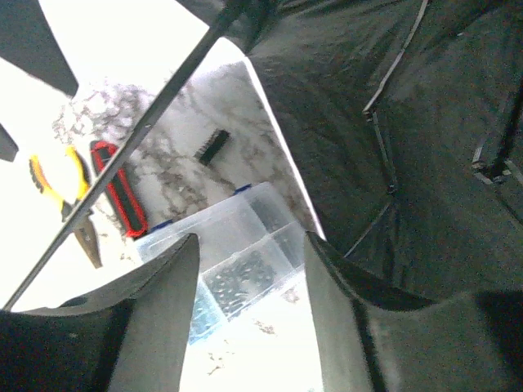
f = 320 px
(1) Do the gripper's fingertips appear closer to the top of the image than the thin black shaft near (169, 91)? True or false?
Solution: False.
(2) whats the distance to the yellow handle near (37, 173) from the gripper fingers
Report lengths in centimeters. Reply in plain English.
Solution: Measured from the fingertips, the yellow handle near (37, 173) is 35.4 centimetres away.
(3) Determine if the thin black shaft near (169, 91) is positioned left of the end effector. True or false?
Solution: true
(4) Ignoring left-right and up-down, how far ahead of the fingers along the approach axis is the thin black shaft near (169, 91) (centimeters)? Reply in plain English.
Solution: The forward distance from the fingertips along the tool axis to the thin black shaft near (169, 91) is 10.3 centimetres.
